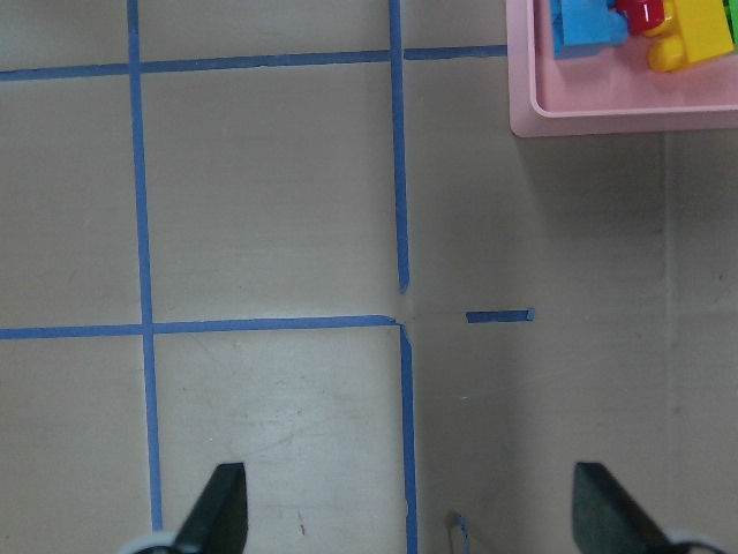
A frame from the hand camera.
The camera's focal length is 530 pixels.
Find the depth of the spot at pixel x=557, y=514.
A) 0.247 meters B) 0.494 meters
B
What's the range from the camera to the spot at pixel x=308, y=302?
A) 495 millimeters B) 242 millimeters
A
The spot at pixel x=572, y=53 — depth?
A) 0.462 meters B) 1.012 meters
A
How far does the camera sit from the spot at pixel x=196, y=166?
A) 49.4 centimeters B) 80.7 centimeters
A
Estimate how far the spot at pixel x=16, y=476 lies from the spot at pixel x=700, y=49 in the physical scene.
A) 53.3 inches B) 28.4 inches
B
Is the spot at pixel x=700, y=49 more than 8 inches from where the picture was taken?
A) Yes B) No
A
